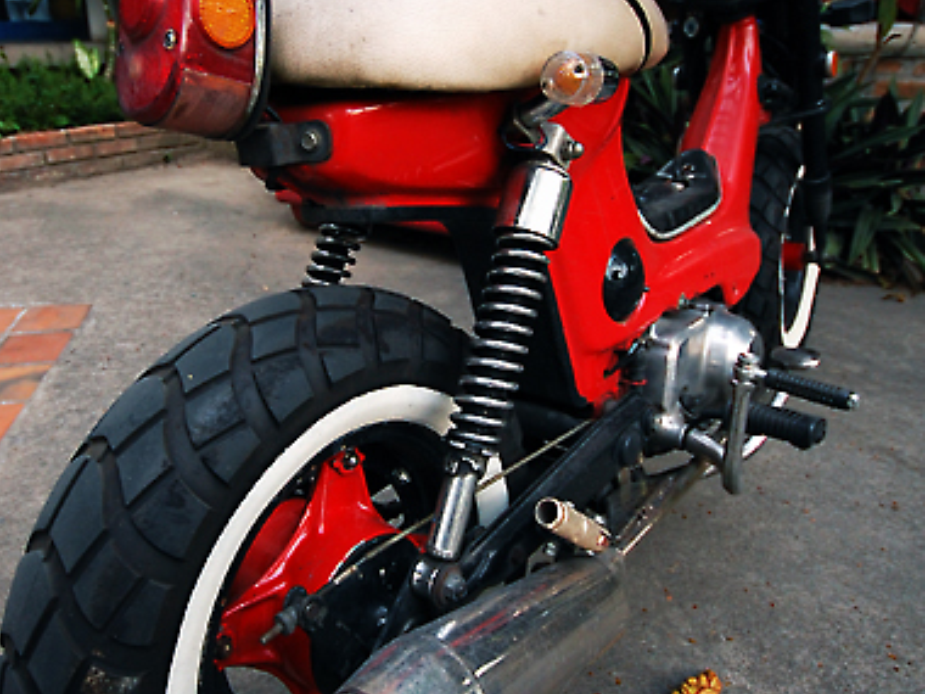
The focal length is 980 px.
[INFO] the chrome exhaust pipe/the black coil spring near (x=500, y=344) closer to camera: the chrome exhaust pipe
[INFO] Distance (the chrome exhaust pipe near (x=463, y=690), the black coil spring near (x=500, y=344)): 24.8 centimeters
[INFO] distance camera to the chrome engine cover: 96.0 centimeters
